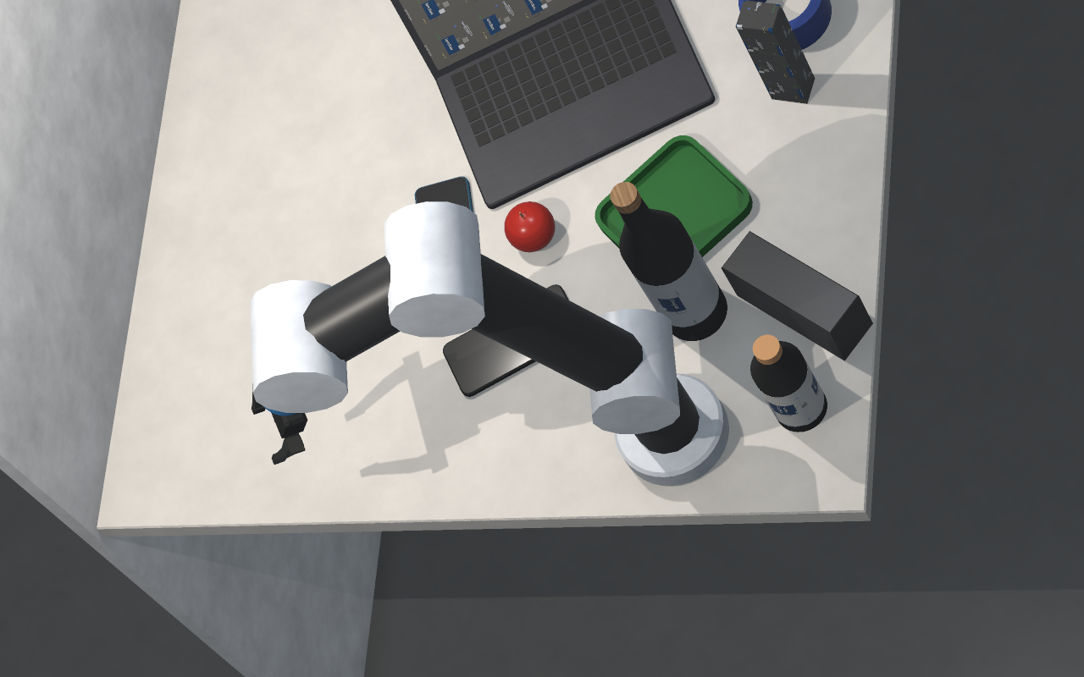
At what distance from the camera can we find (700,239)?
12.390 feet

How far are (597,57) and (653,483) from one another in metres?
0.56

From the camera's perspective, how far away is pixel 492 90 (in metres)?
3.94

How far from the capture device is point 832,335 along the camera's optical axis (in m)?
3.60

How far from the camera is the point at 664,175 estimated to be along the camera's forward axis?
12.556ft

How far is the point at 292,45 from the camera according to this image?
4.07 meters

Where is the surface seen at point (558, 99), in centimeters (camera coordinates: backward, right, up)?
(-390.4, 2.0, 28.7)

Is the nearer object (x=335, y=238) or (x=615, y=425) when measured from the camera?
(x=615, y=425)

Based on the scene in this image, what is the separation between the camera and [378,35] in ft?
13.25

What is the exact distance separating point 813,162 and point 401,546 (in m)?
1.21

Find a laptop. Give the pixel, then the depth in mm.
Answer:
(554, 80), 3917 mm

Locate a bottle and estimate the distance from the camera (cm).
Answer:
(788,384), 353.5 cm

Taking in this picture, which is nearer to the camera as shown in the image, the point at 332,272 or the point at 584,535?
the point at 332,272

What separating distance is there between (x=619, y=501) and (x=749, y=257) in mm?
312

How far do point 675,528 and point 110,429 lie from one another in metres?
1.02

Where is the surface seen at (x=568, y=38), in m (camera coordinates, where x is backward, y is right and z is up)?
(-3.937, 0.032, 0.364)

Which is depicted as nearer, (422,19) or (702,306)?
(702,306)

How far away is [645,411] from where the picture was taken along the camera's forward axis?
3.50 meters

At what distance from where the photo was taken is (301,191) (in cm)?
397.6
